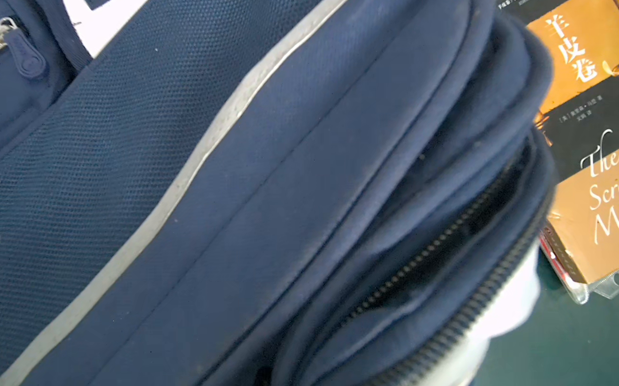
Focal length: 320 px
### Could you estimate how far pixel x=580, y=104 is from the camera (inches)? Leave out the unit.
9.7

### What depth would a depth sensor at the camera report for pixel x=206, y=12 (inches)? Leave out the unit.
4.8

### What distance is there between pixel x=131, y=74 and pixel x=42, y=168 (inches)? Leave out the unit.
2.0

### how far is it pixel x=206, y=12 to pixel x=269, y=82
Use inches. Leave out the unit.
2.3

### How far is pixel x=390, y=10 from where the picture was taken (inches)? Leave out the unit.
3.2

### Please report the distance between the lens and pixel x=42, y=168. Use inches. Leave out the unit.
4.8

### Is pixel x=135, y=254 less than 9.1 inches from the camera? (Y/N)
Y

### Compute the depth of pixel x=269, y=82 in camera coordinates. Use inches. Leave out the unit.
3.5

